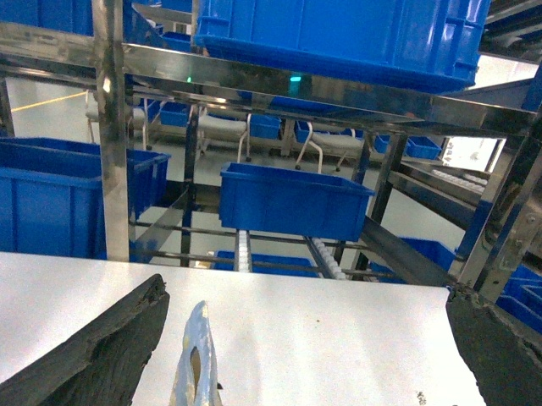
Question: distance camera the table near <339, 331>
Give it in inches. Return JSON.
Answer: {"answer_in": 20.3}

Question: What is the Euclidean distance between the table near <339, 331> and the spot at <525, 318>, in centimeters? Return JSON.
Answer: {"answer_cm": 94.1}

